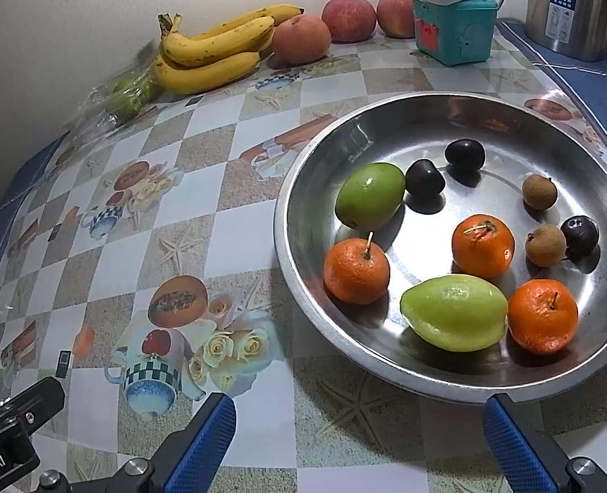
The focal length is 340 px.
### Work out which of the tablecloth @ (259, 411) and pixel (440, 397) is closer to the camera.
Pixel (440, 397)

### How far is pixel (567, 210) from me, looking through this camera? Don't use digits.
One hundred ninety millimetres

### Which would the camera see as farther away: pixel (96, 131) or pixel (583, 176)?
Pixel (96, 131)

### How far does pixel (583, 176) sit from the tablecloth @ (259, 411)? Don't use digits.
Two hundred seventy-three millimetres

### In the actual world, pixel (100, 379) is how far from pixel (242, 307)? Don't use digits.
One hundred thirty-three millimetres

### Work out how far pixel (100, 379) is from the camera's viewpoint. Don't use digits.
Two hundred thirteen millimetres

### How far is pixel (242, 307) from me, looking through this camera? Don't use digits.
Two hundred fourteen millimetres

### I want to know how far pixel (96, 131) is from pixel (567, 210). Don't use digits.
Six hundred thirty-nine millimetres

